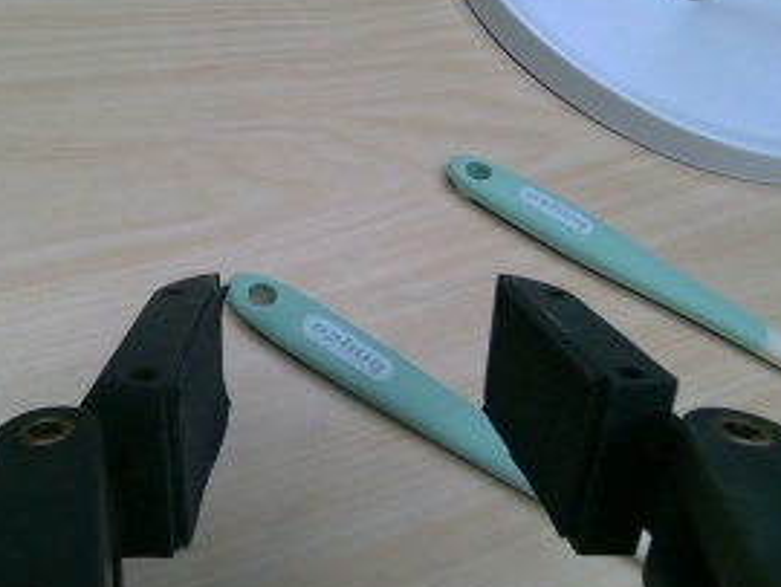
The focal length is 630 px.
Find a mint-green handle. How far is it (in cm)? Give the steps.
Pixel: (536, 212)
Endpoints: (449, 163), (765, 338)
Span in pixels = √((765 − 449)² + (338 − 163)²) = 361 px
True span ≈ 10.6 cm
Distance from the camera = focal length × true span / span in pixels = 630 × 10.6 / 361 = 18.5 cm
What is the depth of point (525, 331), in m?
0.098
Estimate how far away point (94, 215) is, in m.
0.165
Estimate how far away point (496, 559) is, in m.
0.140
